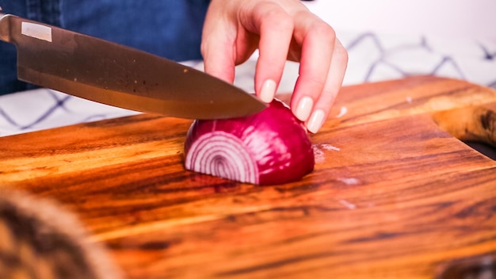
Input: What's your best estimate of how long the red onion half is in centimeters?
Output: Approximately 7.5 centimeters.
Input: Estimate depth: the red onion half. In centimeters, please.
Output: Approximately 51.3 centimeters.
